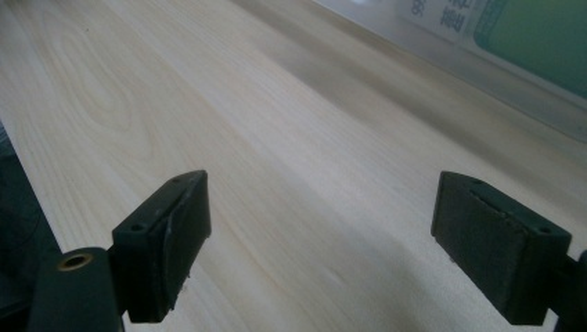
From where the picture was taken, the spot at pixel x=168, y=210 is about 3 inches away.
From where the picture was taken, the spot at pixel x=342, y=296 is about 5 inches away.
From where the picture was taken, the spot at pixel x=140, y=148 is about 7 inches away.
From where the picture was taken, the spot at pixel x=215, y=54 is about 8 inches away.
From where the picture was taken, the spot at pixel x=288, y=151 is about 6 inches away.
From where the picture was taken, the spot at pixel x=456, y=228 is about 3 inches away.
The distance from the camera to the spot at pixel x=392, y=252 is 5 inches.
